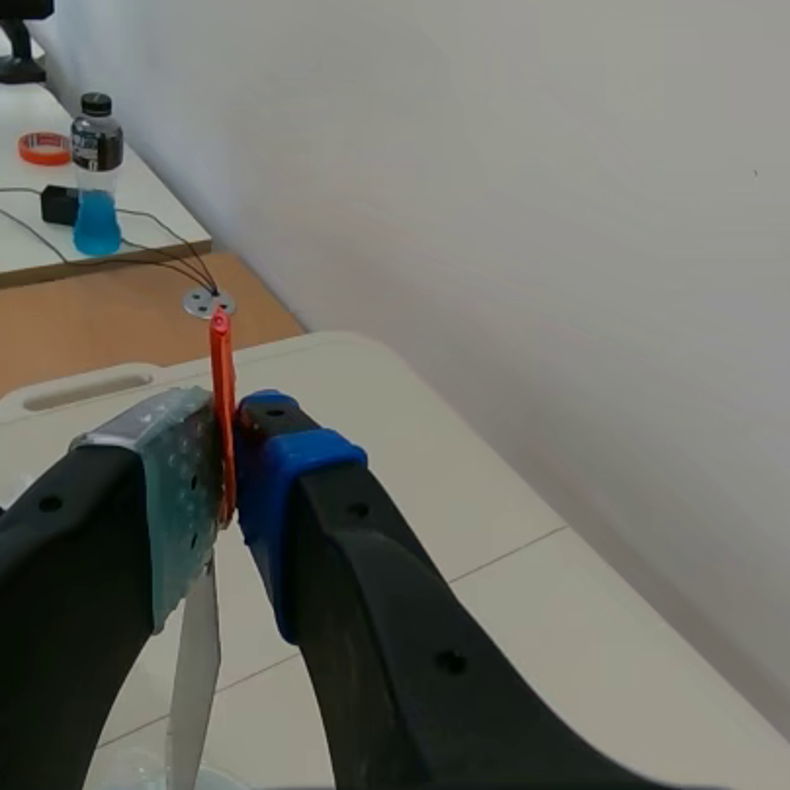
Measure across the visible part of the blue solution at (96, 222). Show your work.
Physical size: about 9.2 cm
Edge pixels: (96, 190), (96, 255)
Size in the image = 255 - 190 = 65 px
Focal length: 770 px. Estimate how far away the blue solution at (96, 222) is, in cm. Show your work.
Distance from the camera = focal length * physical size / size in the image = 770 * 9.2 / 65 = 109.0 cm
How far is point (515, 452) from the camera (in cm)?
82.1
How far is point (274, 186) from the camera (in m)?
1.070
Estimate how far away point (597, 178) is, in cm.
66.0
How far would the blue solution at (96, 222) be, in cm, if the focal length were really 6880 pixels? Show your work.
Distance from the camera = focal length * physical size / size in the image = 6880 * 9.2 / 65 = 973.8 cm
